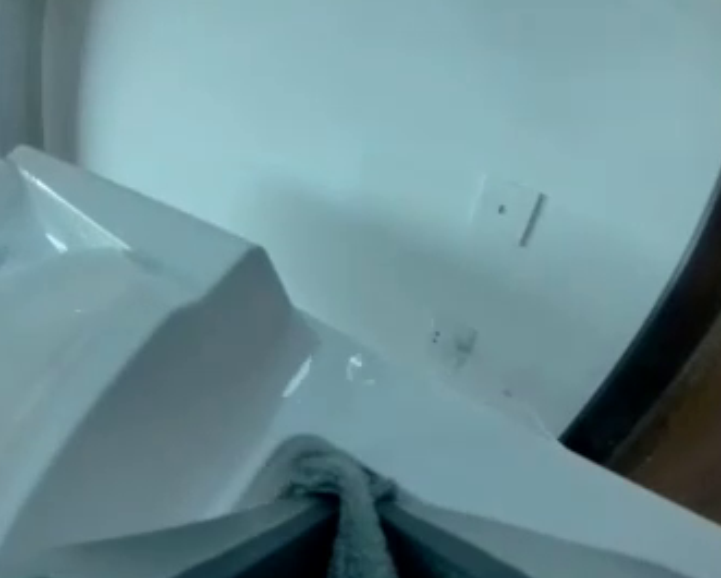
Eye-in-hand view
The spot at pixel (351, 299) has a depth from the camera of 66 centimeters.
The z-distance from the camera to the spot at pixel (610, 171) is 38 centimeters.
Between the spot at pixel (547, 138) and the spot at pixel (255, 391), the greater distance from the camera belongs to the spot at pixel (547, 138).
In the real scene, the spot at pixel (510, 358) and the spot at pixel (351, 299) are separated by 32 centimeters, point to point.
The estimated distance from the spot at pixel (547, 138) to the spot at pixel (94, 158) is 150 centimeters.
In the real scene, the spot at pixel (255, 391) and the spot at pixel (454, 66) are separated by 52 centimeters, point to point.
The photo places the spot at pixel (94, 158) at a depth of 108 centimeters.
From where the picture was taken, the spot at pixel (510, 358) is about 53 centimeters away.
